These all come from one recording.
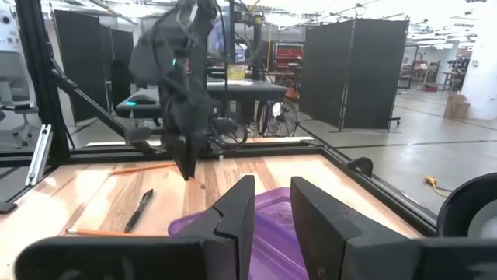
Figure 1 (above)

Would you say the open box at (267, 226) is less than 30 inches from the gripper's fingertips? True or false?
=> True.
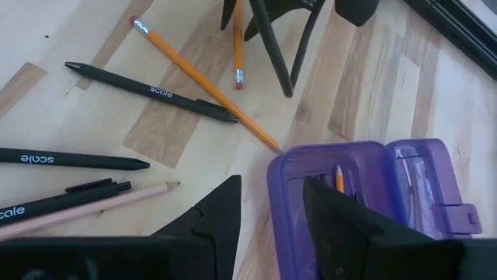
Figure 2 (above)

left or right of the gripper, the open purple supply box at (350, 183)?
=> right
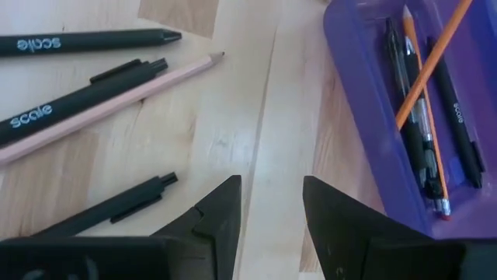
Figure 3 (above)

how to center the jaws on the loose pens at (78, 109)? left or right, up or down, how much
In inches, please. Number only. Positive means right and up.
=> (-4.1, 1.0)
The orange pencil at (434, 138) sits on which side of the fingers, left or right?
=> right
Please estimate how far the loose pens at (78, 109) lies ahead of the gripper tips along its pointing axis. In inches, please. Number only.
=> 1.4
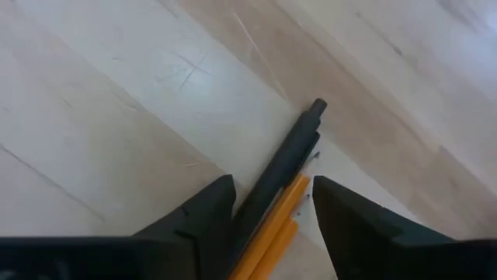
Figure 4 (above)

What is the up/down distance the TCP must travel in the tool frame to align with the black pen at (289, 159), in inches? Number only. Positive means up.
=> 0.3
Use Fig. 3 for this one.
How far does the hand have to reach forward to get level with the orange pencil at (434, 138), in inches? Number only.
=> 4.1
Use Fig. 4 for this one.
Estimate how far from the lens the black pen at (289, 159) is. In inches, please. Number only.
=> 4.4
